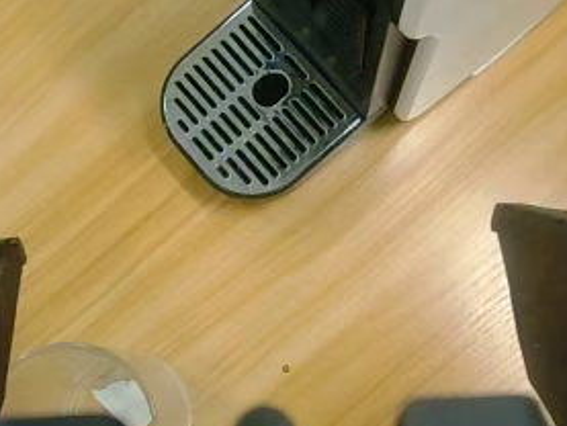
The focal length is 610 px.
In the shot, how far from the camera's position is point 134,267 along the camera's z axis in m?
0.312

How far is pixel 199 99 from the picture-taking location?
302 mm

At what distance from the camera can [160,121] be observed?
1.077ft

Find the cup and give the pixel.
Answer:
(93, 394)

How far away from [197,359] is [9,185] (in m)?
0.138

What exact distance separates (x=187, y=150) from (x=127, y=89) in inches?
2.43

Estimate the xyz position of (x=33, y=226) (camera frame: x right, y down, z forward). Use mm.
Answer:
(-132, 7, 318)

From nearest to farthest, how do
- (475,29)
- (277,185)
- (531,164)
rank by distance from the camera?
(475,29) → (277,185) → (531,164)

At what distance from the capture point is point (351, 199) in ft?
1.035

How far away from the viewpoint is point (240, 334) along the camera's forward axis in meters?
0.303

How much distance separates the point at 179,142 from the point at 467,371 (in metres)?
0.180

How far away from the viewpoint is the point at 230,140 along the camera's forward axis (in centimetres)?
29.8

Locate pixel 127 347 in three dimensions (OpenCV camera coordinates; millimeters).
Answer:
(-80, 68, 303)

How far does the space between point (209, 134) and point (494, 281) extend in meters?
0.158

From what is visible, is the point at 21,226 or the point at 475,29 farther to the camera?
the point at 21,226

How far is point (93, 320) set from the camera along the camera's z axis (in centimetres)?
30.7

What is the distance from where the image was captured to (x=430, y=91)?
11.46 inches

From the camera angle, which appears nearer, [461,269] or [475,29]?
[475,29]
